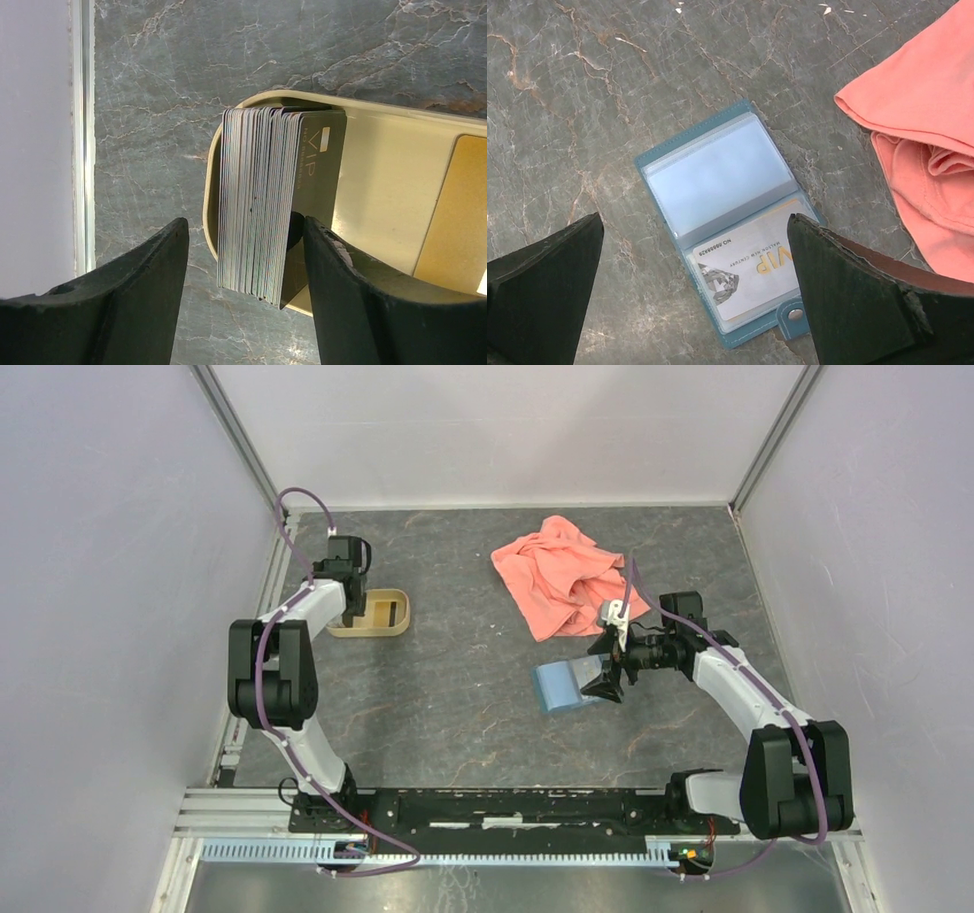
Lateral shift needed to align the end effector with the salmon-pink cloth at x=955, y=114?
A: 0.163 m to the right B: 0.163 m to the left
Answer: A
Report the distance the salmon-pink cloth at x=955, y=114 lies ahead of the fingertips along the gripper's heading.
A: 0.157 m B: 0.081 m C: 0.304 m
Answer: B
left or right of the jaws: the card holder at x=719, y=183
A: left B: right
Answer: B
Going 0.1 m along the direction the fingers point: short of the card holder at x=719, y=183 still?
A: Yes B: No
Answer: B
